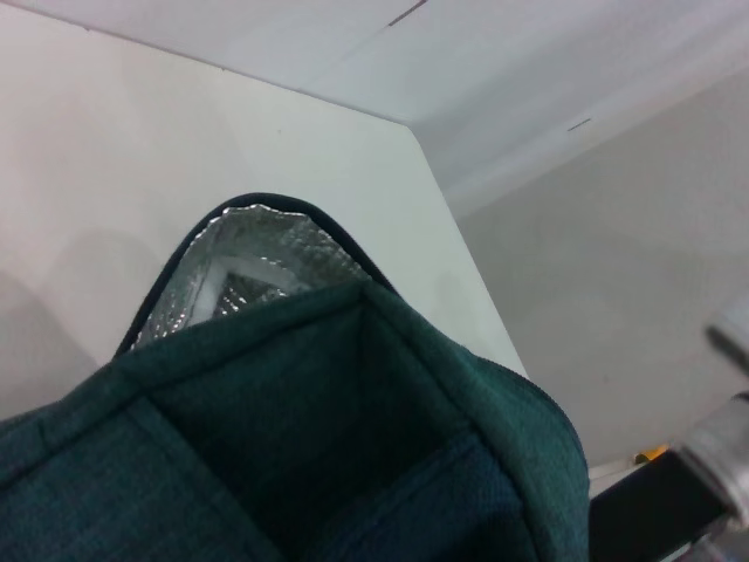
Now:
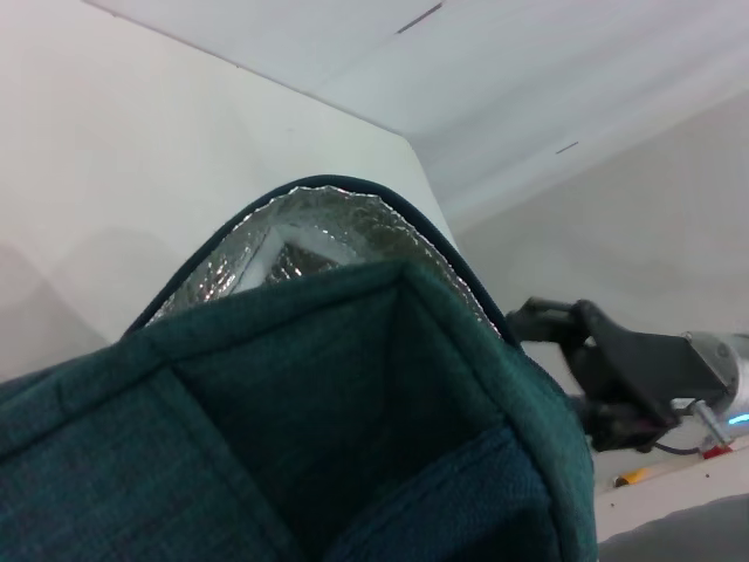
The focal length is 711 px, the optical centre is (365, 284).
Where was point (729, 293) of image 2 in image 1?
out of view
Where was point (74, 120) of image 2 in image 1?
[61, 132]
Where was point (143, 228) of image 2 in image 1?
[133, 237]
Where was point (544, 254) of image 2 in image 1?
[554, 235]
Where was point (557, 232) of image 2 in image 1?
[567, 212]
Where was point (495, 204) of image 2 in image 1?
[502, 187]
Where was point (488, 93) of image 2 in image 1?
[487, 79]
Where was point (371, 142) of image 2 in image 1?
[371, 132]
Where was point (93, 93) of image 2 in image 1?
[80, 103]
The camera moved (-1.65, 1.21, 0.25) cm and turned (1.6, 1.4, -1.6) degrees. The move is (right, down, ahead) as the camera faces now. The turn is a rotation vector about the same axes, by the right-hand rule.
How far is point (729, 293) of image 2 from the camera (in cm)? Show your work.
Match in image 1: out of view, so can't triangulate
Depth ~ 143.9 cm
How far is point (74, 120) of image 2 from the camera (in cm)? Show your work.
Match in image 1: (61, 132)
Lens distortion: small
Without the rotation = (61, 132) rotated by (-1.6, -1.4, 1.6) degrees = (46, 142)
Disparity in x = 46 - 74 = -28 px
Pixels from centre = 46 - 365 = -319 px
Depth = (focal length * move right - pixels from centre * move ahead) / disparity = (711 * (-1.65) - (-319) * 0.25) / (-28) = (-1173.15 - (-79.75)) / (-28) = -1093.4 / (-28) = 39.1 cm
